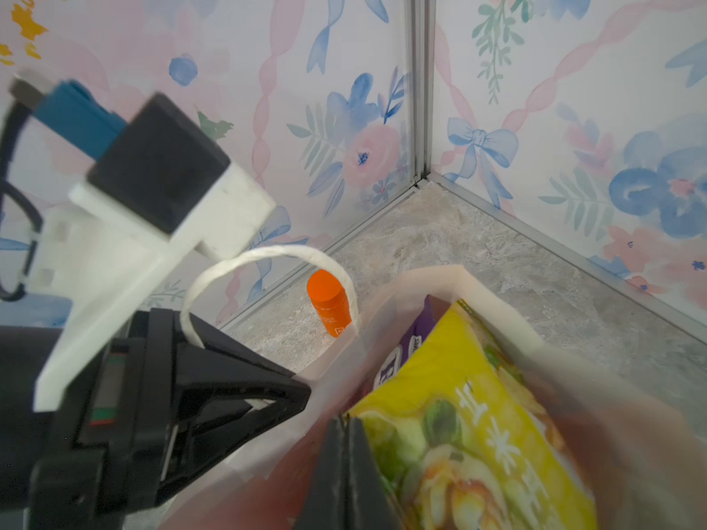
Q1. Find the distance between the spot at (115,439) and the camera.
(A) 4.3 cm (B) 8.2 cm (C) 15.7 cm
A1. B

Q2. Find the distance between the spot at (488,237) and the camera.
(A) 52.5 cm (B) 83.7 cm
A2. A

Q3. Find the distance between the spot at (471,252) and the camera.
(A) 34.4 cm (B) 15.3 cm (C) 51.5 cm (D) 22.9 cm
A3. C

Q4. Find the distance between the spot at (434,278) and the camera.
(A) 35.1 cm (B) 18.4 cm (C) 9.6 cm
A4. B

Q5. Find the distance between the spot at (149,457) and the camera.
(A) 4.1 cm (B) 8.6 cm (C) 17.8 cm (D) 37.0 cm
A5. B

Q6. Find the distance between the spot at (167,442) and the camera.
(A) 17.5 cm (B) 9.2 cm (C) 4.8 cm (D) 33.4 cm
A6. B

